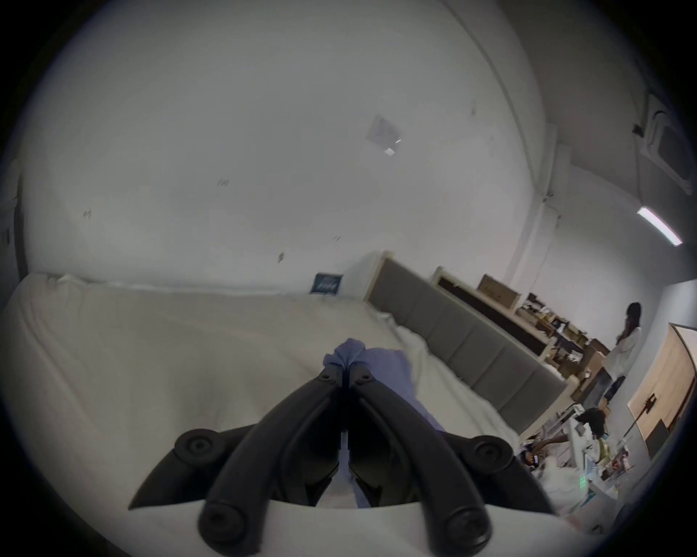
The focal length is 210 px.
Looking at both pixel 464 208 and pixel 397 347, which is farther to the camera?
pixel 464 208

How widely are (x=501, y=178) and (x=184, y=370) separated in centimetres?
302.3

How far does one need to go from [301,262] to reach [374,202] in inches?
20.44

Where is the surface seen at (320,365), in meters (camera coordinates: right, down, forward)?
(-0.093, 0.279, 0.625)

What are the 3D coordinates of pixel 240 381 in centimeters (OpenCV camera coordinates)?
(-28.6, 27.0, 45.1)

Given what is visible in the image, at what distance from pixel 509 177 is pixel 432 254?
1.82 meters

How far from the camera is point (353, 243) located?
1.15 metres

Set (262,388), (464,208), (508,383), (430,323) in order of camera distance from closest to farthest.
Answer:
(262,388) < (508,383) < (430,323) < (464,208)

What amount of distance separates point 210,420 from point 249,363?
218 millimetres

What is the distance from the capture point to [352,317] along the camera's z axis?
3.280ft

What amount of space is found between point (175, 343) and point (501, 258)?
13.262 ft

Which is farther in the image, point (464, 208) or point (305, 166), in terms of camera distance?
point (464, 208)

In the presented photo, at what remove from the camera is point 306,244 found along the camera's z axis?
997 mm

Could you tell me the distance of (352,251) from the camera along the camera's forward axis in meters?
1.18

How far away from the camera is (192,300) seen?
641mm

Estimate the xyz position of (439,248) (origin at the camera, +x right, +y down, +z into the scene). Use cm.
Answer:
(78.3, -26.2, 166.2)

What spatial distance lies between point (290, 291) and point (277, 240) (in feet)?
0.94

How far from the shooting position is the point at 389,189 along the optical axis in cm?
110.4

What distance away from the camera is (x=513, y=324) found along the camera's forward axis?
919 millimetres

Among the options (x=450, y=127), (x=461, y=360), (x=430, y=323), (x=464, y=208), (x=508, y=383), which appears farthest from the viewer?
(x=464, y=208)

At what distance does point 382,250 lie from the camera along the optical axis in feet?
4.24

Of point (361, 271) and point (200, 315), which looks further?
point (361, 271)

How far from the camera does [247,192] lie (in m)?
0.73
